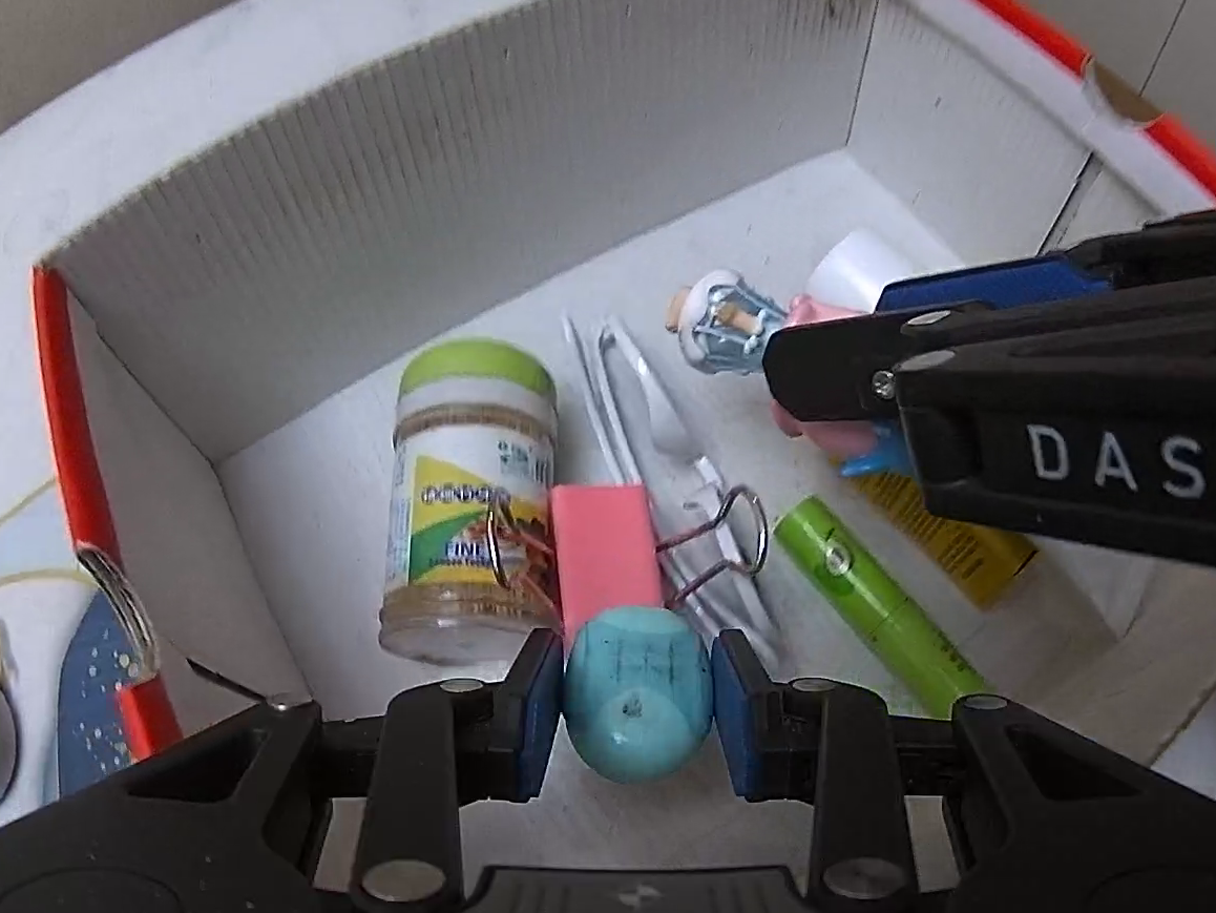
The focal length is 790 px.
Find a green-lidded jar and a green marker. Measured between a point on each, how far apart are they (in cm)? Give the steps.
Green-lidded jar: at (477, 402), depth ≈ 19.5 cm
Green marker: at (851, 578), depth ≈ 20.5 cm
Offset across the image ≈ 10.8 cm
Depth offset = 20.5 - 19.5 = 1.0 cm
Total distance = √(offset across the image² + depth offset²) = √(10.8² + 1.0²) = 10.8 cm
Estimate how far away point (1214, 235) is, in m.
0.11
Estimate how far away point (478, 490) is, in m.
0.18
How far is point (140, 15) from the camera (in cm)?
78.7
